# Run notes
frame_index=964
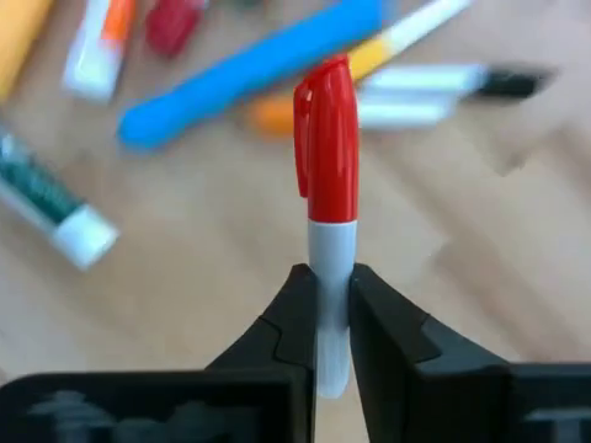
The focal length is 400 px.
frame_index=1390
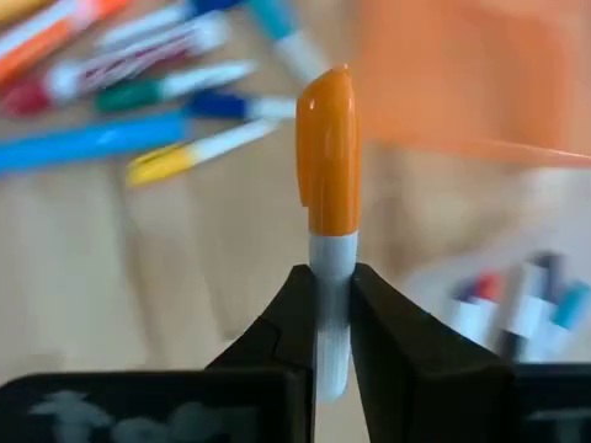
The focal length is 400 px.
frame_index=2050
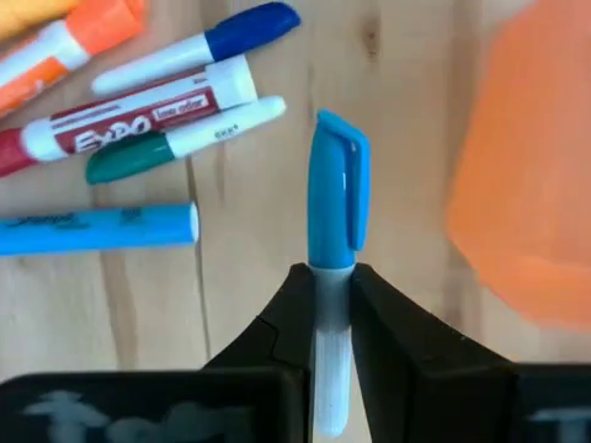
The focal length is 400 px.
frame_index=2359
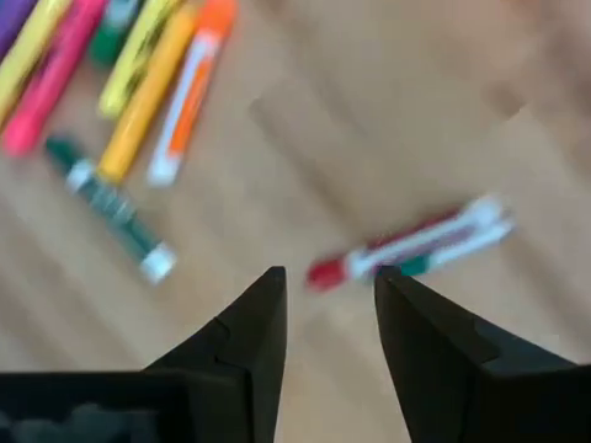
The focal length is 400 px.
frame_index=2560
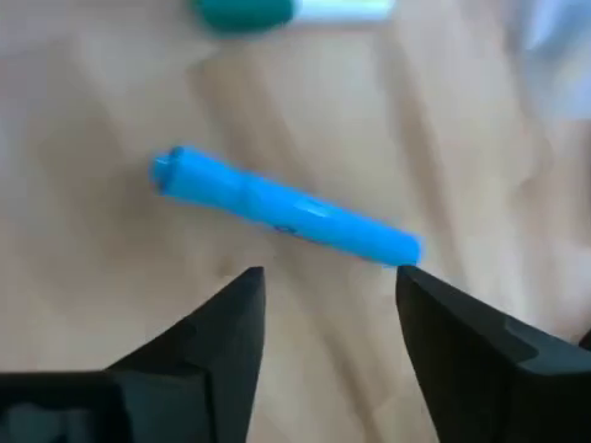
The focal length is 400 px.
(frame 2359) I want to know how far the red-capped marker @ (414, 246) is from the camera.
25.4 cm
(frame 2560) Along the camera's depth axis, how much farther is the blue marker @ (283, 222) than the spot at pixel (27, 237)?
2.7 cm
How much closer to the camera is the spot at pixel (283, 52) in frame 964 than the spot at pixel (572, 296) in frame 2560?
12.1 cm
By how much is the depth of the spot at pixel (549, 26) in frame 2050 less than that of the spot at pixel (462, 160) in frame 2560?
3.6 cm
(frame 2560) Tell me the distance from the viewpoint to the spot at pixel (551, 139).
24.8 cm
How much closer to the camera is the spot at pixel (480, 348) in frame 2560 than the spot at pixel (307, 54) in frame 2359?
18.0 cm
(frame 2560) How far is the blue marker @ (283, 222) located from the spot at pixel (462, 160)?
11.7 cm
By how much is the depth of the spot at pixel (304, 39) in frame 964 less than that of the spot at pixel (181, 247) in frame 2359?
11.7 cm
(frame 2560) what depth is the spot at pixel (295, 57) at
15.7 cm
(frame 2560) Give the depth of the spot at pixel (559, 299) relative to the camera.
27.3 cm
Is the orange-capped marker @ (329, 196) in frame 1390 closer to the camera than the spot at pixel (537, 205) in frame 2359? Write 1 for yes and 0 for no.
1
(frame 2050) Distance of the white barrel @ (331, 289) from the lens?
9.8 cm
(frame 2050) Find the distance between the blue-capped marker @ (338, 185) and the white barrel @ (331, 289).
2.6 cm
